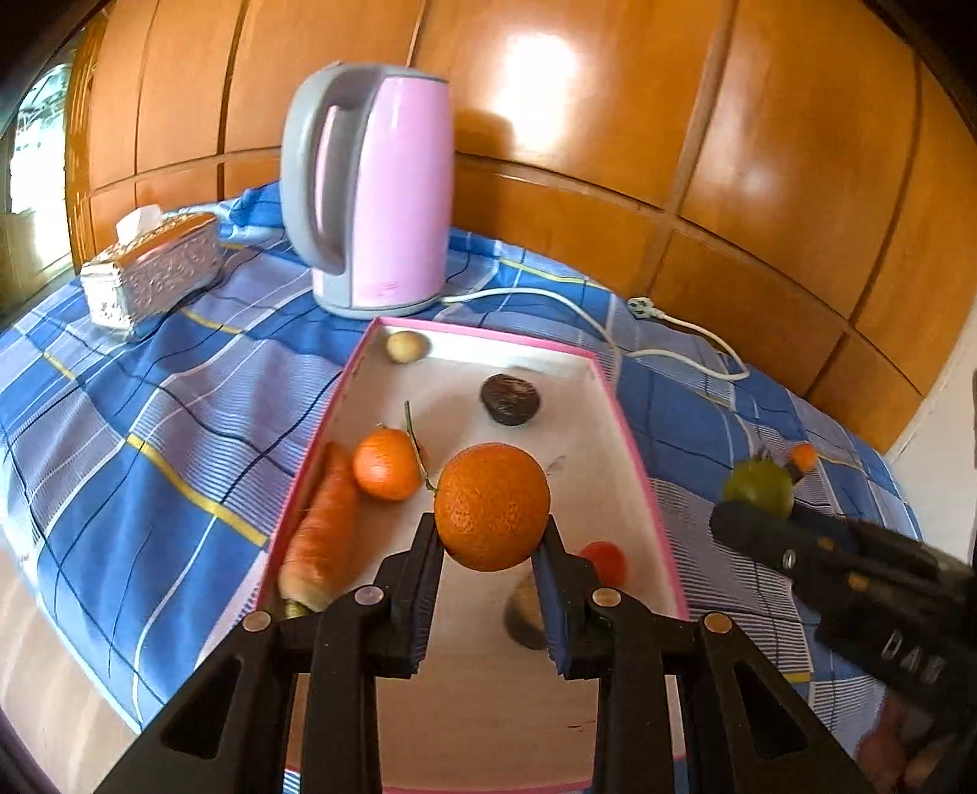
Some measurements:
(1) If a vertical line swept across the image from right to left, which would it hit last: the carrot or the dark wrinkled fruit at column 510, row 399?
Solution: The carrot
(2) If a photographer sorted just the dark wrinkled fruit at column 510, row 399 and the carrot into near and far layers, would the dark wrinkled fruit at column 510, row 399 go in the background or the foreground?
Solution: The background
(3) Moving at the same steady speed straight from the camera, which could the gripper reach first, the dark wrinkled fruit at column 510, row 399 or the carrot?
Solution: The carrot
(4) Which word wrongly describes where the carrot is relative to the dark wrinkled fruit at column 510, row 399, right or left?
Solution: Right
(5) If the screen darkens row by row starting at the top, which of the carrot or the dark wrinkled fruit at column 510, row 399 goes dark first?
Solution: The dark wrinkled fruit
